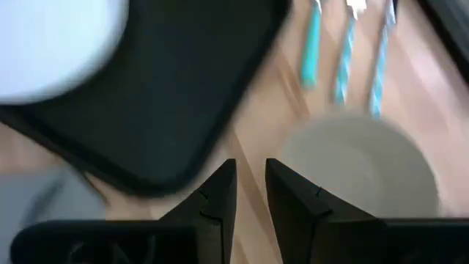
Relative to where the jaws point in the wrist view, the turquoise stick at pixel (311, 45) is 5.2 cm up.
Horizontally, the turquoise stick at pixel (311, 45) is offset from the gripper to the right.
Along the tool axis, the turquoise stick at pixel (311, 45) sits beyond the tool tip by 25.3 cm.
